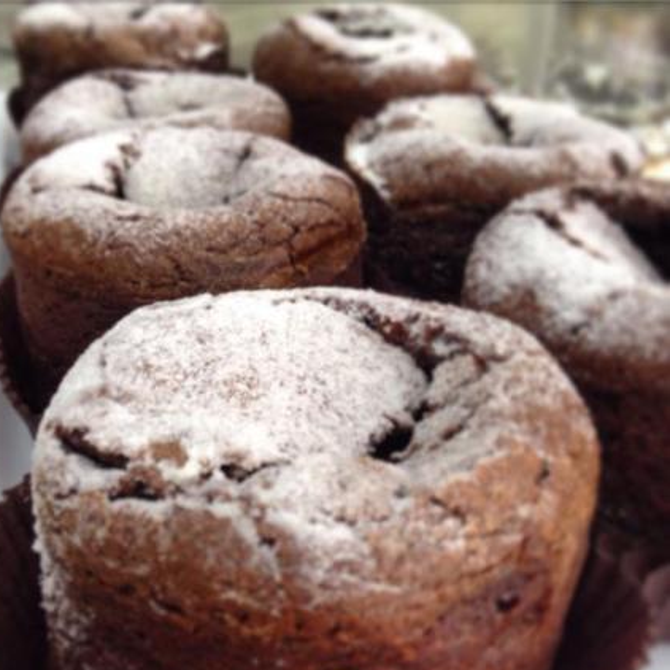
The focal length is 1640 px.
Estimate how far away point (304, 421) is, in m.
0.242
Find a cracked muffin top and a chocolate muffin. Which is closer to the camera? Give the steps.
Cracked muffin top: pixel (315, 456), depth ≈ 23.3 cm
Chocolate muffin: pixel (165, 229), depth ≈ 29.1 cm
Comparison: 23.3 < 29.1
Closer to the camera: cracked muffin top
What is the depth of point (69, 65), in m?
0.430
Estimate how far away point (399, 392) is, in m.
0.251
